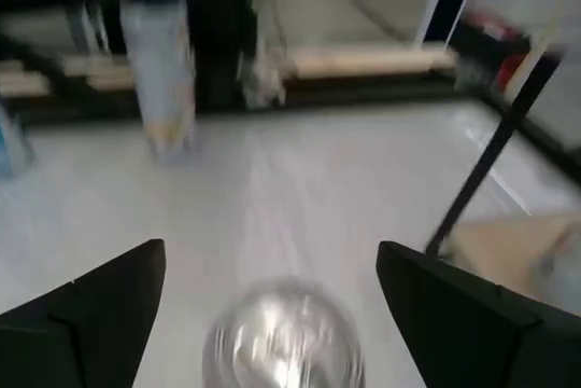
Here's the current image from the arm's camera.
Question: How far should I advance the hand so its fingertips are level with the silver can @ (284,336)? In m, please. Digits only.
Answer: 0.105

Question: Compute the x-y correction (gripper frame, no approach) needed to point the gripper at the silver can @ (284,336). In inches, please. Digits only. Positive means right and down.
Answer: (0.7, 5.1)

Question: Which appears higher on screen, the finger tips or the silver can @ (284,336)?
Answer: the finger tips

